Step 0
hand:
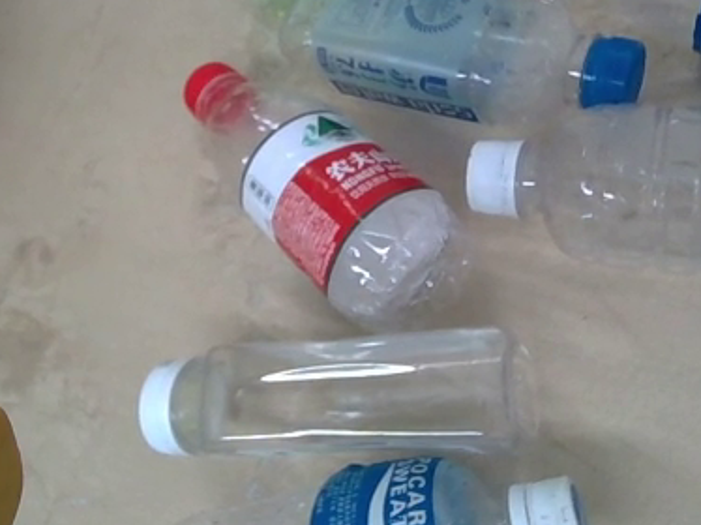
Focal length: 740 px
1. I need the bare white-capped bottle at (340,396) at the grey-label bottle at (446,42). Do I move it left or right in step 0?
Right.
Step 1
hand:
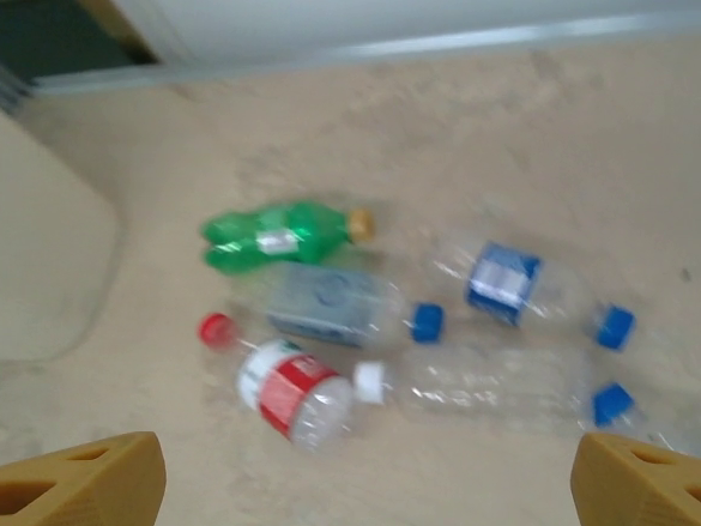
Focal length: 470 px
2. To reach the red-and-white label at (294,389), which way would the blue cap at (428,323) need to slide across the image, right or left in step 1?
Left.
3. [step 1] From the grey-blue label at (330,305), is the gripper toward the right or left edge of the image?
Right.
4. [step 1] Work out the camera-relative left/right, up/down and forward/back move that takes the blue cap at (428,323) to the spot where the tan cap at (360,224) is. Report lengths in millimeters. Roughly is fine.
51 mm left, 81 mm up and 53 mm forward.
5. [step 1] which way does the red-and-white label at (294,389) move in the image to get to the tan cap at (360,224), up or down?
Up.
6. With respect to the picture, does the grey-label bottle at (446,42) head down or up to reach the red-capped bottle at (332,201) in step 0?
Down.
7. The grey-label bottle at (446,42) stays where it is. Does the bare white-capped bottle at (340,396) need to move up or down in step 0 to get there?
Up.
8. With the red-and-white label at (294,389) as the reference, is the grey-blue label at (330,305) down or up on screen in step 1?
Up.
